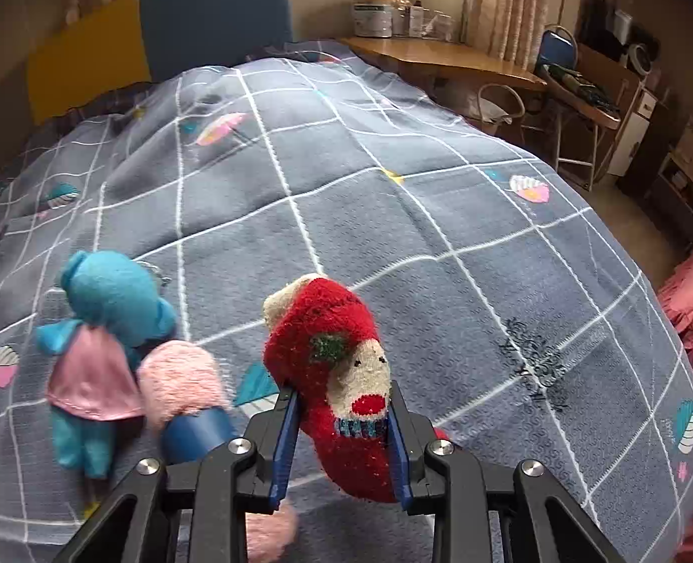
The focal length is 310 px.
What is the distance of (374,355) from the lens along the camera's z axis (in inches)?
3.92

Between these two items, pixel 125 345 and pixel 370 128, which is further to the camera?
pixel 370 128

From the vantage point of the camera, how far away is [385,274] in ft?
0.724

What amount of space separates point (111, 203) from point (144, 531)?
35.6 centimetres

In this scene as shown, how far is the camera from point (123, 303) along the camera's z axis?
0.156m

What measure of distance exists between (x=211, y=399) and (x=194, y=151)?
29.5 cm

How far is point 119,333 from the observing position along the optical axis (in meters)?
0.155

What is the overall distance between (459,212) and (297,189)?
14.8 cm

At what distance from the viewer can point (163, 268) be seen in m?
0.225

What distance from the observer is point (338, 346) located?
100mm

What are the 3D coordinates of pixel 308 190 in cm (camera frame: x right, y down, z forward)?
(-3.4, -8.3, 27.0)

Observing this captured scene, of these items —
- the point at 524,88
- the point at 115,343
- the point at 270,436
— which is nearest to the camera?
the point at 270,436

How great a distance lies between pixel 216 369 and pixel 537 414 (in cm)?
21.0

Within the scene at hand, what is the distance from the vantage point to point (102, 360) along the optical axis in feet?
0.468

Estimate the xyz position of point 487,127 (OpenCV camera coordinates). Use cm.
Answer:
(39.6, -44.1, 72.4)

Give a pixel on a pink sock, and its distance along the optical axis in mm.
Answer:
(180, 378), 139 mm

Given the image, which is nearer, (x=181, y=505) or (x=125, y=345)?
(x=181, y=505)

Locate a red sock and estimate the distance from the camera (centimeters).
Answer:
[335,358], 10.0 centimeters

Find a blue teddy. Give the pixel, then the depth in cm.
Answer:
(100, 338), 14.5 cm

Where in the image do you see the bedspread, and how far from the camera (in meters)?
(391, 197), 0.264 meters

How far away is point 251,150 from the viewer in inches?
11.66
